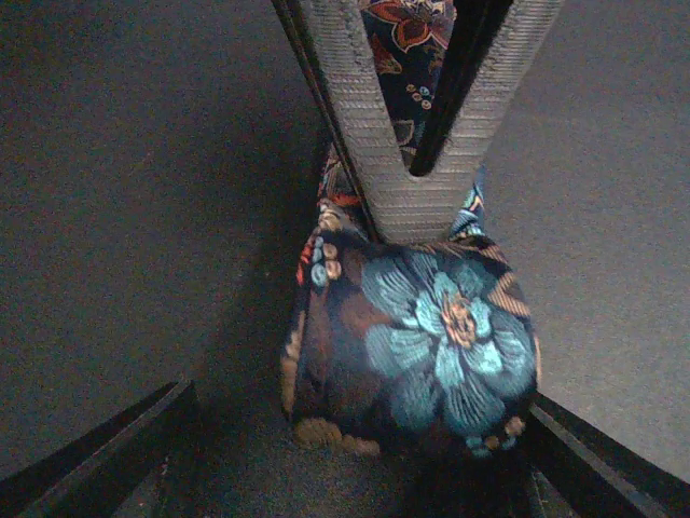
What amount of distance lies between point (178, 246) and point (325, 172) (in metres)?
0.05

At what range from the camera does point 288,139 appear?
0.13 m

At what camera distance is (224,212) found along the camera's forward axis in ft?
0.40

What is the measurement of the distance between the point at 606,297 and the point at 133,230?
0.13 m

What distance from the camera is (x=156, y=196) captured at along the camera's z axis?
0.12 metres

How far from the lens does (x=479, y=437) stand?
0.230 ft

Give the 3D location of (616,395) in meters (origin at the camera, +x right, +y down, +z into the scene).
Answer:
(0.066, 0.032, 0.102)

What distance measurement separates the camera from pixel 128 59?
0.15m

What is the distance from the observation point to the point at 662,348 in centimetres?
10.6

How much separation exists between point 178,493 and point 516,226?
10.9 cm

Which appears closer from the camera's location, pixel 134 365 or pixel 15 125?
pixel 134 365

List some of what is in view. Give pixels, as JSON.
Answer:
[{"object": "floral tie", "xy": [431, 345]}]

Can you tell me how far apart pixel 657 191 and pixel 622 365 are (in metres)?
0.06

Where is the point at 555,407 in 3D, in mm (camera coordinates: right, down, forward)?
(41, 28, 81)

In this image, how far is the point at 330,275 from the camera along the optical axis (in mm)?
75

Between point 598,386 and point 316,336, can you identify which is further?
point 598,386

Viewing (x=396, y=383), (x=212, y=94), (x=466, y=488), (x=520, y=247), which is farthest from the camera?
(x=212, y=94)

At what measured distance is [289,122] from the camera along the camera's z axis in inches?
5.37
